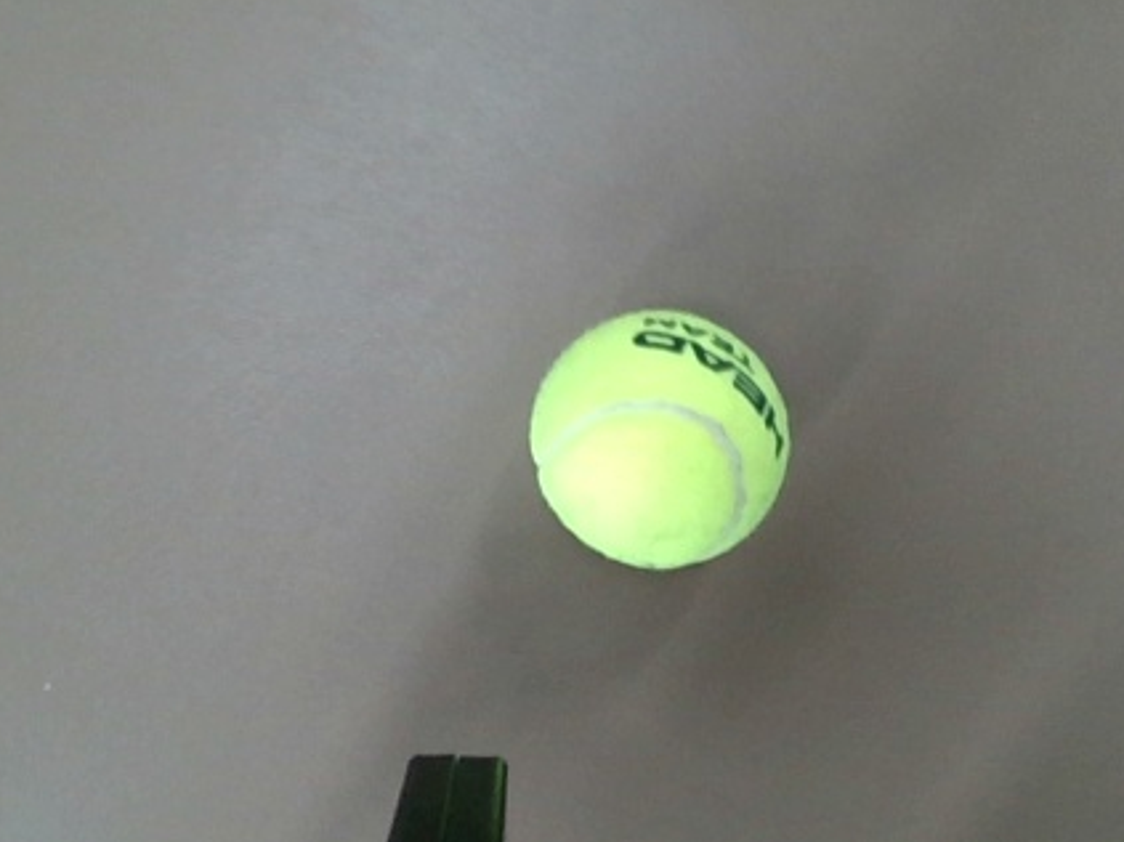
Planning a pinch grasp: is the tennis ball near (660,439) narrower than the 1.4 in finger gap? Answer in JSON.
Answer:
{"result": false}
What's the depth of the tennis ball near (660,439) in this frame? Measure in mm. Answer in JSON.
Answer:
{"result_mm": 242}
